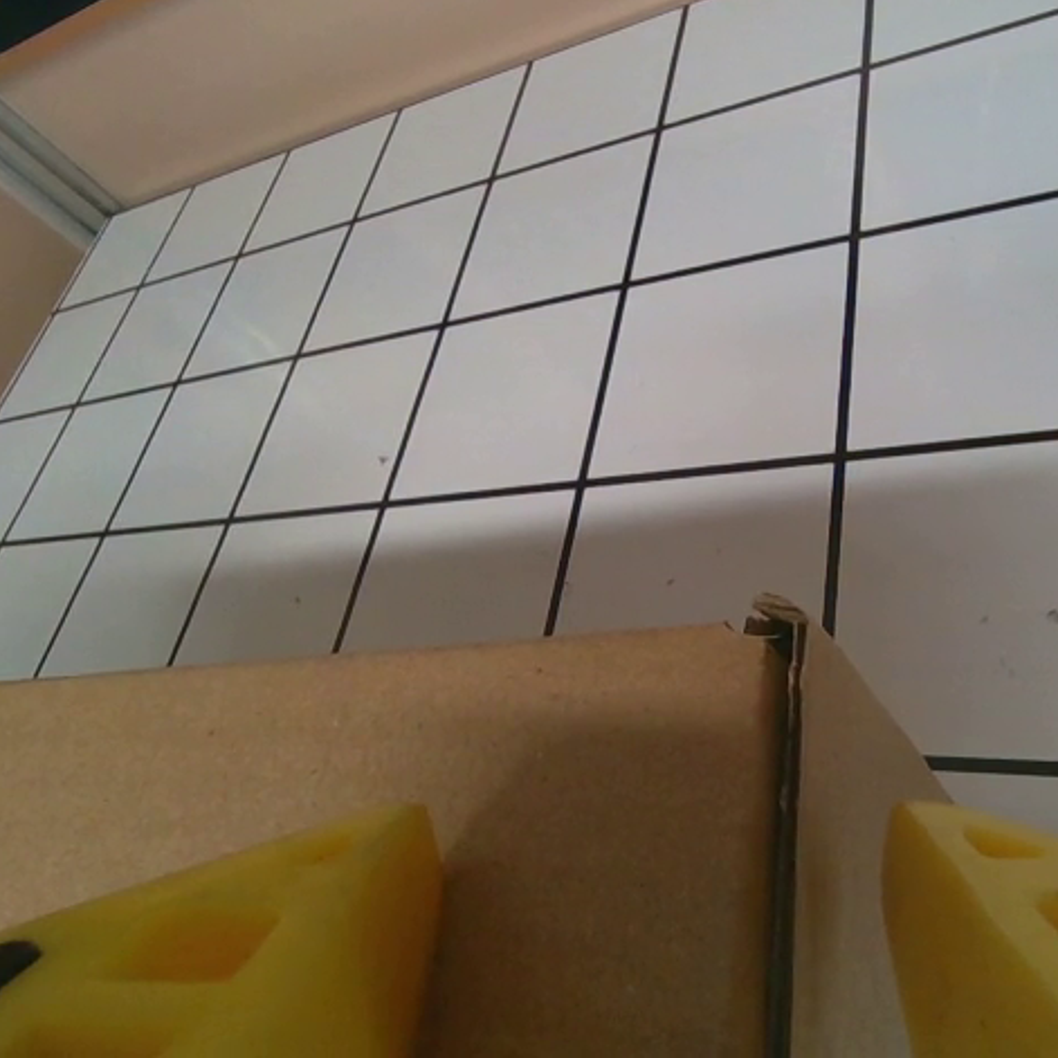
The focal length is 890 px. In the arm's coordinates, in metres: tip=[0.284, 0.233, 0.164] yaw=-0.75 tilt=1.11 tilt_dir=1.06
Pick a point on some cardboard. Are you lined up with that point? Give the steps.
Cardboard: at (657, 805)
Going straight down, the gripper lands at: (659, 855)
Offset right in the picture ≈ 0.003 m
Offset up in the picture ≈ 0.003 m
Picture right, in the arm's axes = (cos(yaw), sin(yaw)) = (cos(-0.75), sin(-0.75)) = (0.732, -0.682)
Picture up, in the arm's axes = (-sin(yaw), cos(yaw)) = (0.682, 0.732)
Move = offset right × picture right + offset up × picture up = 0.003 × (0.732, -0.682) + 0.003 × (0.682, 0.732) = (0.004, 0.000) m
New position = tip + move = (0.284, 0.233) + (0.004, 0.000) = (0.288, 0.233) m
Length of the move = √(0.004² + 0.000²) = 0.004 m
Lined up (within 0.02 m)? 0.004 < 0.02, so yes
